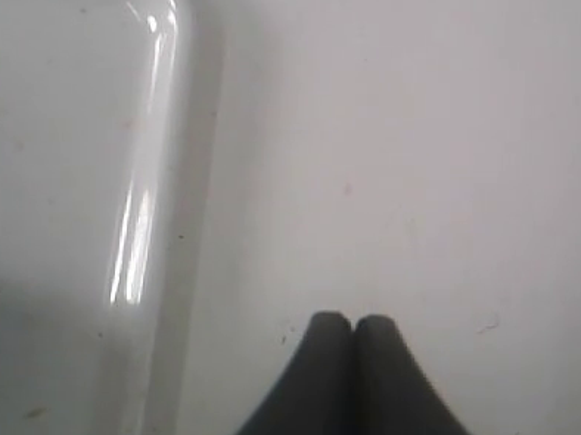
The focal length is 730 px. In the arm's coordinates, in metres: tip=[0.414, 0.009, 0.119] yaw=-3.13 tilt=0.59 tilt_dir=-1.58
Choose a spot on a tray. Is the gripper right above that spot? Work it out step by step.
Tray: at (36, 56)
Where the gripper would land: (337, 364)
Gap right in the image ≈ -0.104 m
Gap up in the image ≈ 0.099 m
Image right, in the arm's axes = (cos(yaw), sin(yaw)) = (cos(-3.13), sin(-3.13)) = (-1.000, -0.012)
Image up, in the arm's axes = (-sin(yaw), cos(yaw)) = (0.012, -1.000)
Move = gap right × image right + gap up × image up = -0.104 × (-1.000, -0.012) + 0.099 × (0.012, -1.000) = (0.105, -0.098) m
New position = tip + move = (0.414, 0.009) + (0.105, -0.098) = (0.519, -0.089) m
Distance to move = √(0.105² + (-0.098)²) = 0.144 m
Lined up (within 0.02 m)? 0.144 ≥ 0.02, so no
